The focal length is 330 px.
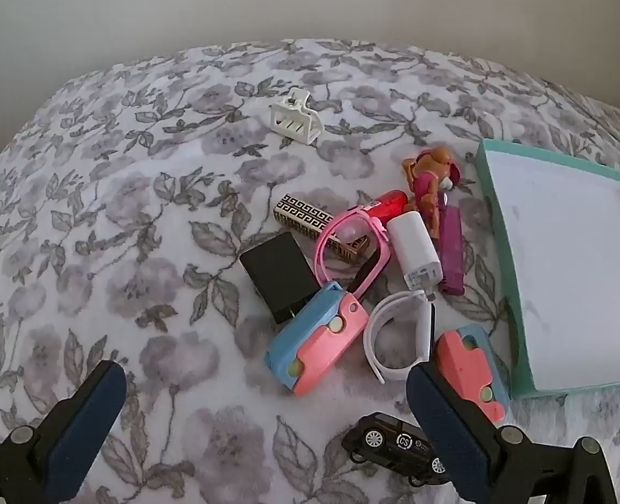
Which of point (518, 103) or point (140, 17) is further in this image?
point (140, 17)

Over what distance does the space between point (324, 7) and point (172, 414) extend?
783 millimetres

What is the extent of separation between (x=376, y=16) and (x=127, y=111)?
56.5 cm

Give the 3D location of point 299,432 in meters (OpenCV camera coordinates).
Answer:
(-0.005, 0.144, 0.238)

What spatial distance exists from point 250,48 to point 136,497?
2.517ft

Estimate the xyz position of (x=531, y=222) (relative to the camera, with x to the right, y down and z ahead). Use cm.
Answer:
(27.1, -3.8, 33.8)

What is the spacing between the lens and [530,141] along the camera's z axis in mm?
426

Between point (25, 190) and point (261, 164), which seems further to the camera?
point (25, 190)

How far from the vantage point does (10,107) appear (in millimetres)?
744

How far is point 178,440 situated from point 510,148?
0.519m

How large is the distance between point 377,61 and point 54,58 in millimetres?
893

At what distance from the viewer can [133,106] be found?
52.5 centimetres

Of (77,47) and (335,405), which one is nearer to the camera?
(335,405)

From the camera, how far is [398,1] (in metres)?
0.558

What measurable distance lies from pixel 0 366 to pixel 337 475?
420 millimetres

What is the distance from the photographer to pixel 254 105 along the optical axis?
18.82 inches

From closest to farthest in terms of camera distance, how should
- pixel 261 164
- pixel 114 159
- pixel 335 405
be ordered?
1. pixel 335 405
2. pixel 261 164
3. pixel 114 159

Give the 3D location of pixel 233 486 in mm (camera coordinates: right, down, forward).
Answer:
(-55, 188, 214)

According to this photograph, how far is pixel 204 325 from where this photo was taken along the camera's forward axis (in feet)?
0.958

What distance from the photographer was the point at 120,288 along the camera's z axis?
1.038 ft

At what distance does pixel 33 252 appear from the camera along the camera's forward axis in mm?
357

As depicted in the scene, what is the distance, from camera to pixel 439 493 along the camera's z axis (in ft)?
0.672

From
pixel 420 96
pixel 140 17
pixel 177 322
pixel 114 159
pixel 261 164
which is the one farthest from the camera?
pixel 140 17
